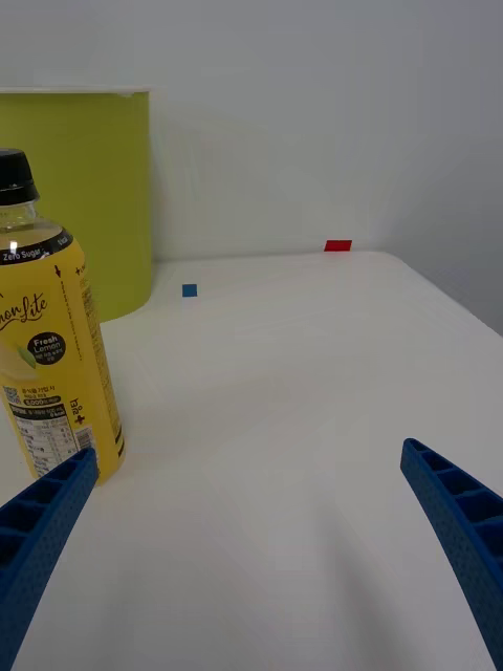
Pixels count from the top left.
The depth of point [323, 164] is 0.578 m.
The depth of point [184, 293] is 0.535 m.
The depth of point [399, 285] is 0.565 m.
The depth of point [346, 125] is 0.553 m.
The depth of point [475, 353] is 0.424 m.
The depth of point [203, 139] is 0.537 m.
